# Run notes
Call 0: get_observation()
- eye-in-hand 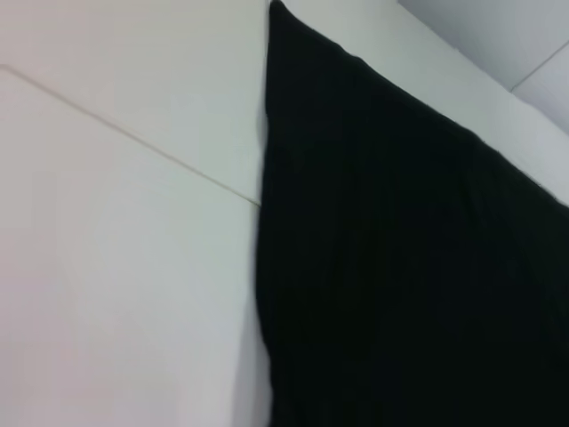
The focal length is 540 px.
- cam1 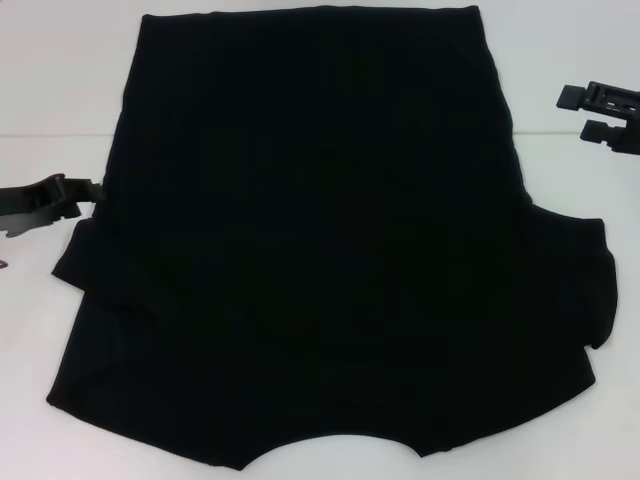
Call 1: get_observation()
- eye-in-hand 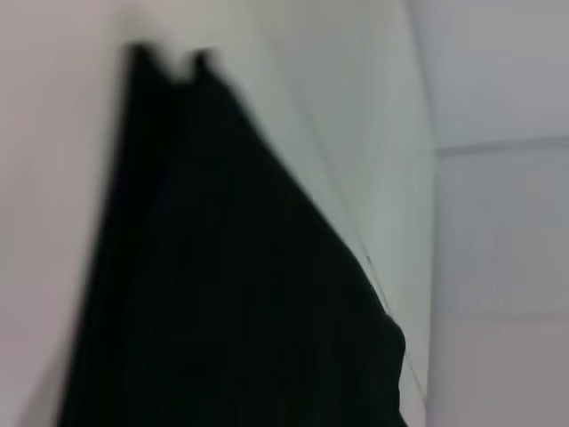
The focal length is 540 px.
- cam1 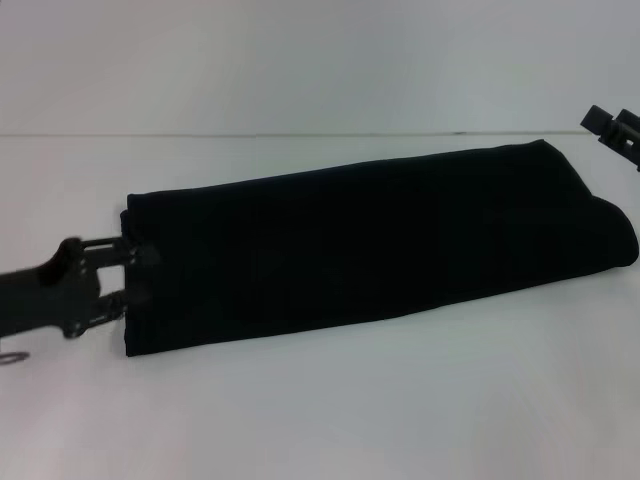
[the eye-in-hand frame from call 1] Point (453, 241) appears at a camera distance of 110.9 cm.
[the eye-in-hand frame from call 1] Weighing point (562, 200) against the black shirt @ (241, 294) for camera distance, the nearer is the black shirt @ (241, 294).
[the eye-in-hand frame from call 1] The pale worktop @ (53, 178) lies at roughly 18.3 cm from the camera.
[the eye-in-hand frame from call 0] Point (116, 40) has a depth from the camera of 35.0 cm.
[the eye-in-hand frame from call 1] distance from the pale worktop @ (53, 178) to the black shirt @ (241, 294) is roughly 14.3 cm
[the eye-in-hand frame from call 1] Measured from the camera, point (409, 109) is 90.6 cm away.
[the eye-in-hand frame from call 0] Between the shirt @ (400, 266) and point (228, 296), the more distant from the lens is the shirt @ (400, 266).
